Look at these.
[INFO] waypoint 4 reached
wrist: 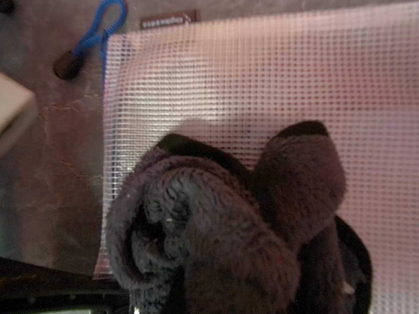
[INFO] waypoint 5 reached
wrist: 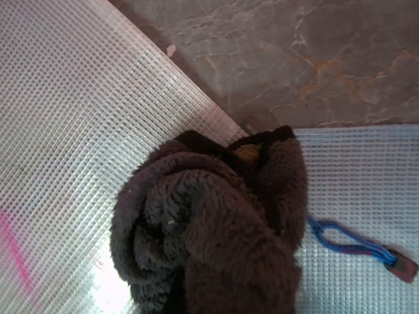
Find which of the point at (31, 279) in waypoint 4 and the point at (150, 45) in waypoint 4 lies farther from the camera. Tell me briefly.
It's the point at (150, 45) in waypoint 4.
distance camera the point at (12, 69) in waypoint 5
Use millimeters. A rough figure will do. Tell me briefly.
Somewhere near 118 mm.
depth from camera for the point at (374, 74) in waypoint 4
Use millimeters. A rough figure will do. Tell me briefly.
The point at (374, 74) in waypoint 4 sits about 92 mm away.
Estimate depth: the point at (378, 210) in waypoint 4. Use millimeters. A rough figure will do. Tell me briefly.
Roughly 91 mm from the viewpoint.
